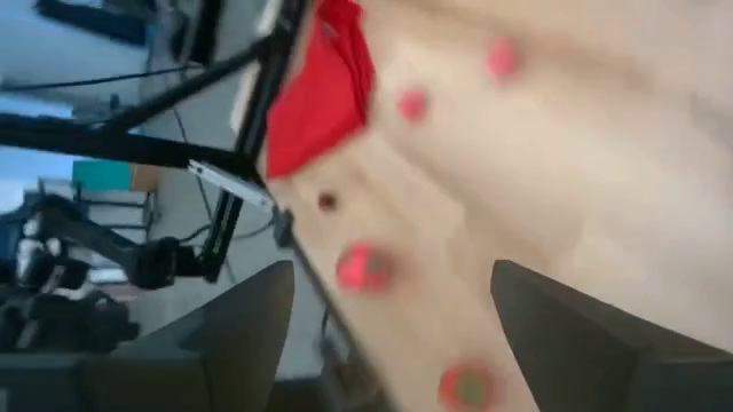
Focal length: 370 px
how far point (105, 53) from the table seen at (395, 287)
210.3 inches

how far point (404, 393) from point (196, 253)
21.5 inches

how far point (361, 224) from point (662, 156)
10.9 inches

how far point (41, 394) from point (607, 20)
12.3 inches

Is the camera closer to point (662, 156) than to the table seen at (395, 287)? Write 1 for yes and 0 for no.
1

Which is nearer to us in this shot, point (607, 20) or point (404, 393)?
Point (607, 20)

